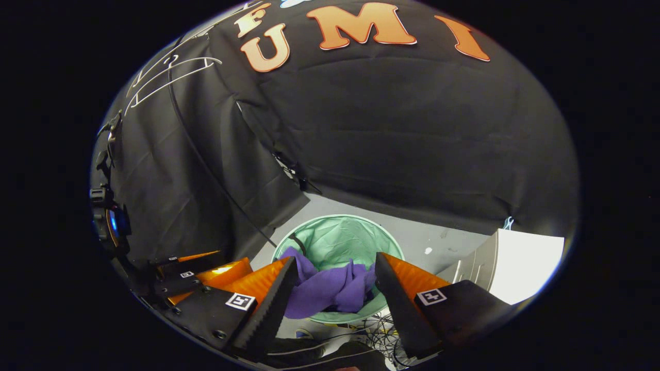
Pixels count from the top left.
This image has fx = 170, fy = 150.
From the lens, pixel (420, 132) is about twenty-two inches away.
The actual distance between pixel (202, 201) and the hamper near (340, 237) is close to thirty-four inches.
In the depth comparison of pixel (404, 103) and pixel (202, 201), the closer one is pixel (404, 103).
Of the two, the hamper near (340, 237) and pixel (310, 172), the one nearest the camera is the hamper near (340, 237).
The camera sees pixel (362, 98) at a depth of twenty-two inches.
